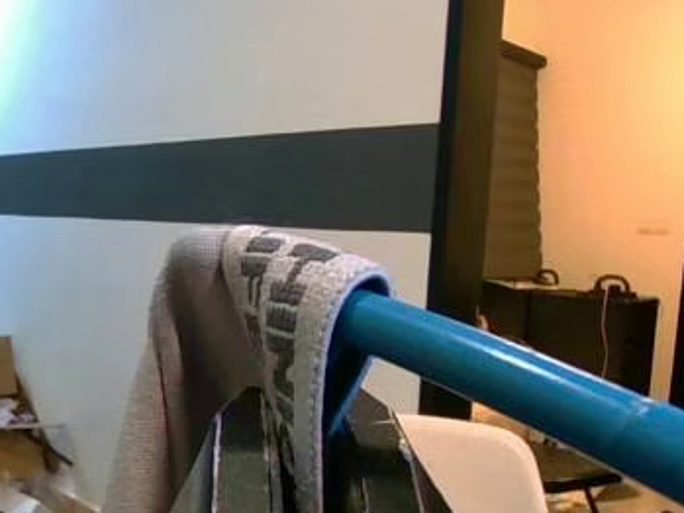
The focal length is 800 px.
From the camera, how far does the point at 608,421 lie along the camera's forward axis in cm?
7.3

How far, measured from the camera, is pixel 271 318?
8.8 cm

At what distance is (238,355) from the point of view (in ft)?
0.34

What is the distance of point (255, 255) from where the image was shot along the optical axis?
0.10m

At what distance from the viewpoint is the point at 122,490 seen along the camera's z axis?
108 mm

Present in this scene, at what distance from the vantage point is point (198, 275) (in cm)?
10.8

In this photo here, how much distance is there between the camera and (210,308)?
0.354 ft

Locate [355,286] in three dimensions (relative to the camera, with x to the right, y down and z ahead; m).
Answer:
(0.001, 0.003, 0.087)

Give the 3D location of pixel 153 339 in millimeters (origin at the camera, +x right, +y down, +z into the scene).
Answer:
(-27, 12, 112)

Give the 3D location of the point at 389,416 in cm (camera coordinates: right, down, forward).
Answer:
(0.5, 1.7, 8.4)

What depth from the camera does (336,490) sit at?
0.256 ft

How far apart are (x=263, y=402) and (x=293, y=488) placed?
0.01 meters

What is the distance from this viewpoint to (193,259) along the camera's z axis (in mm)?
110
